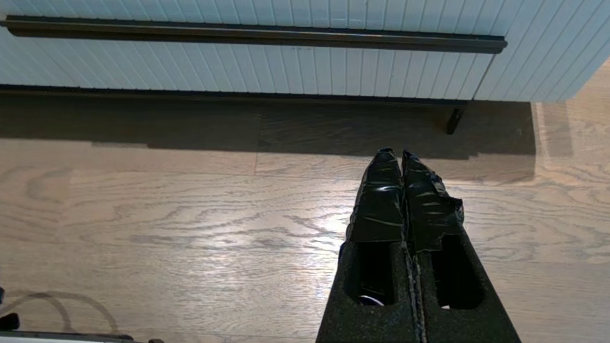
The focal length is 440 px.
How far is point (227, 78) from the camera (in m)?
0.63
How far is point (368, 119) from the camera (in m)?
0.78
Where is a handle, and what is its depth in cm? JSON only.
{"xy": [252, 34], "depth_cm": 52.2}
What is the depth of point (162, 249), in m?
0.70
